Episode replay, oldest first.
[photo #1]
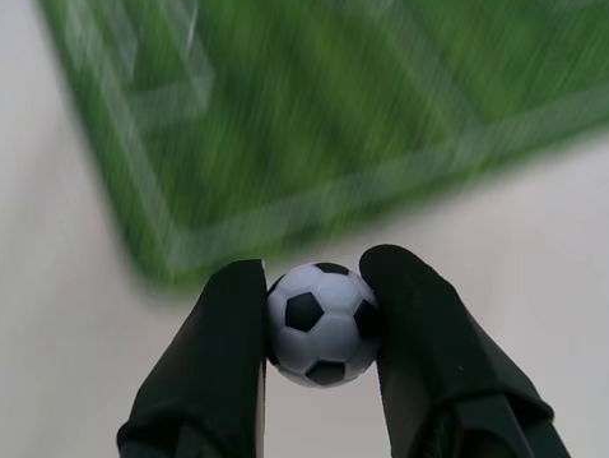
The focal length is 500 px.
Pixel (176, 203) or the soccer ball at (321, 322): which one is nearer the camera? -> the soccer ball at (321, 322)
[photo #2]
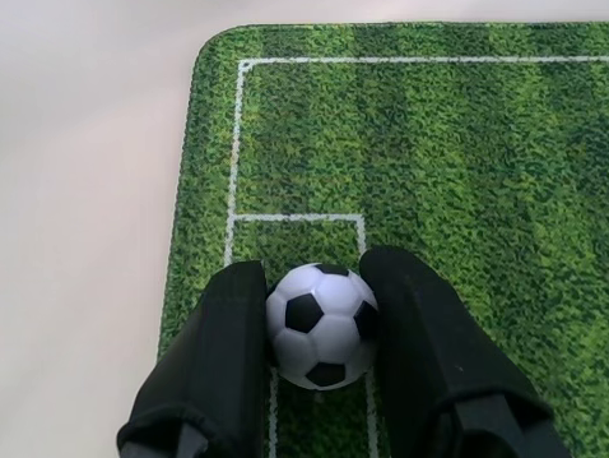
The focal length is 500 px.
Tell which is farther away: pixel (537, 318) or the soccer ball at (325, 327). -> pixel (537, 318)
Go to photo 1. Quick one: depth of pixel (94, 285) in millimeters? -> 140 mm
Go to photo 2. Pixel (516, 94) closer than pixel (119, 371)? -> no
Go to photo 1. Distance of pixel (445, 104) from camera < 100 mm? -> no
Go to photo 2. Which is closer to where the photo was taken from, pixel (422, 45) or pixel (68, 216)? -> pixel (68, 216)
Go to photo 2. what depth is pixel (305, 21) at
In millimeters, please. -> 147 mm
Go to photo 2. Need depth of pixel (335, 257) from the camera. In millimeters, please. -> 110 mm
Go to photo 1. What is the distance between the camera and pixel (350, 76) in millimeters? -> 174 mm
